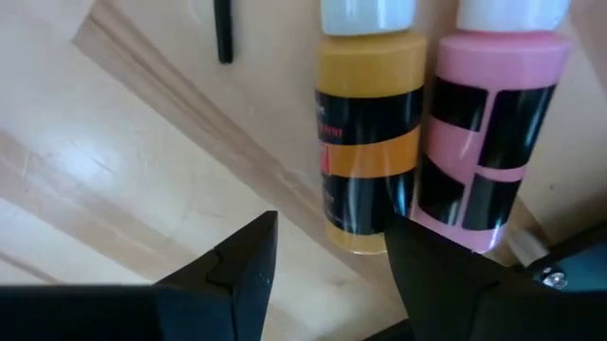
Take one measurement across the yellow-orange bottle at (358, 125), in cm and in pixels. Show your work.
Physical span ~ 3.2 cm
Edges: (317, 123), (419, 129)
Span in the image = sqrt((419 - 317)**2 + (129 - 123)**2) = 102 px
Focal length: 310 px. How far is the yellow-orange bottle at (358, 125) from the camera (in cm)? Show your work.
Depth = focal length * physical span / span in the image = 310 * 3.2 / 102 = 9.7 cm
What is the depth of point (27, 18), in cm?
10.5
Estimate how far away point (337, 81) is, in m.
0.087
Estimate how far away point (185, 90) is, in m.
0.117
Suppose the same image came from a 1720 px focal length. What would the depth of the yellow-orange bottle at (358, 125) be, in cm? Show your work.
Depth = focal length * physical span / span in the image = 1720 * 3.2 / 102 = 54.0 cm
